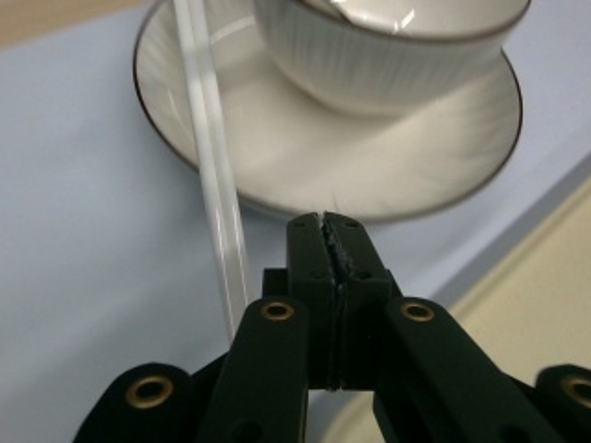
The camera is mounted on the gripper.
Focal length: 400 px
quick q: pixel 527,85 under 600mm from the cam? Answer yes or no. Yes
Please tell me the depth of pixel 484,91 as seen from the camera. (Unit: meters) It's roughly 0.207m from the lens.
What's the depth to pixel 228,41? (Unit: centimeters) 21.9cm.
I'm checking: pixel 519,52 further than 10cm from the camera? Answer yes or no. Yes
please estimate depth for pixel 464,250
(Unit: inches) Roughly 7.3in from the viewpoint.
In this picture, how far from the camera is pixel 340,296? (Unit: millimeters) Looks like 79mm.
